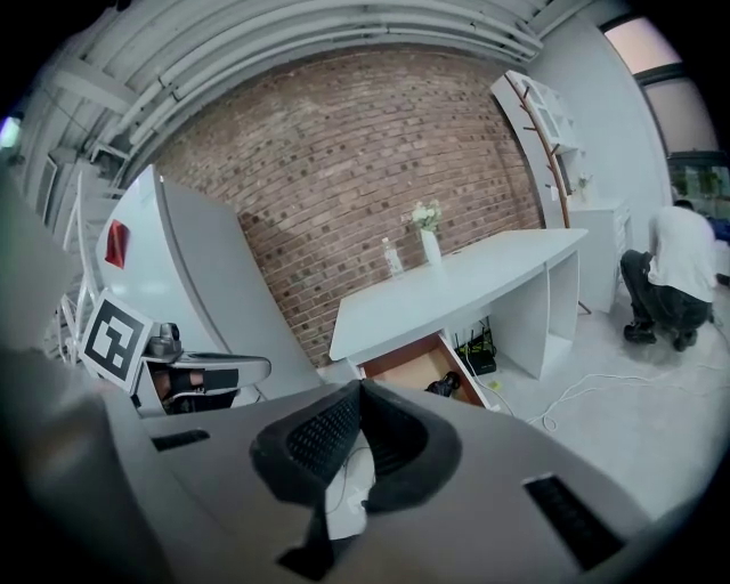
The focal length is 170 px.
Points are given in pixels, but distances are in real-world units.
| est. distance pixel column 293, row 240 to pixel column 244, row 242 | 26.2 cm |
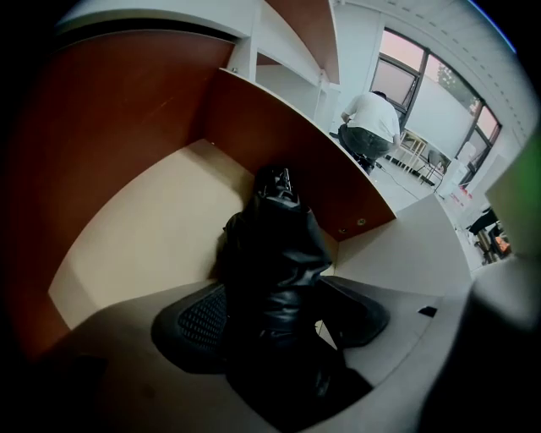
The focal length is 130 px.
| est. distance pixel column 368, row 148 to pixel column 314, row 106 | 85.5 cm |
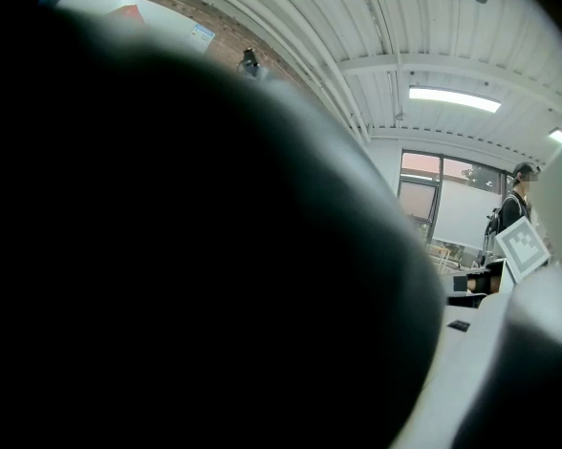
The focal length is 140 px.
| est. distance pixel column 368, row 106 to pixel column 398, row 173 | 141.5 cm |
